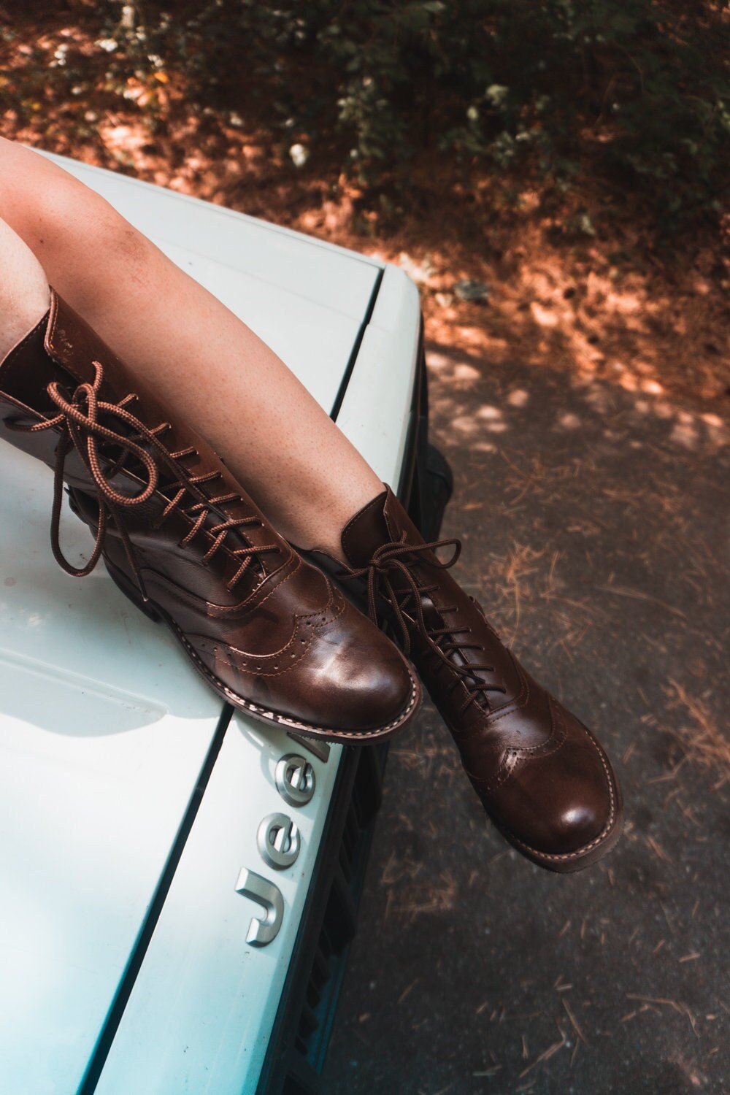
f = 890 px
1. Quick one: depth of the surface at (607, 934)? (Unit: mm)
The depth is 719 mm.
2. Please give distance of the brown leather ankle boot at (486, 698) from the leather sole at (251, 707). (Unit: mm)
I get 170 mm.
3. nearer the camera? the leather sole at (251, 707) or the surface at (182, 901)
The surface at (182, 901) is closest.
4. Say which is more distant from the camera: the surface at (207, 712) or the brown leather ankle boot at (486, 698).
the brown leather ankle boot at (486, 698)
